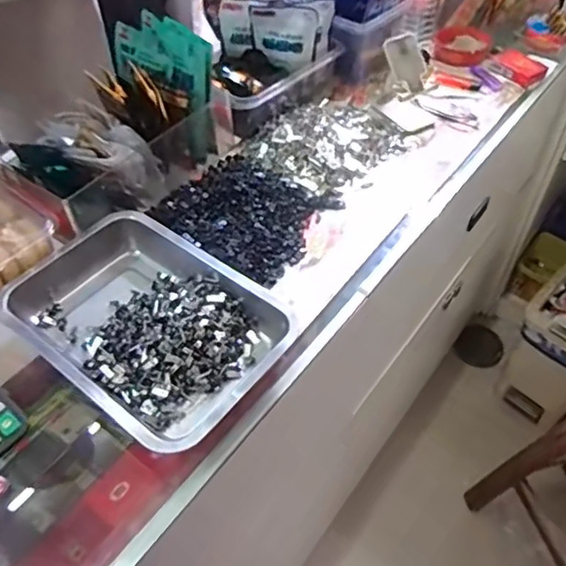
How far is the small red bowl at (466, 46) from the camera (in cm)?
106.2
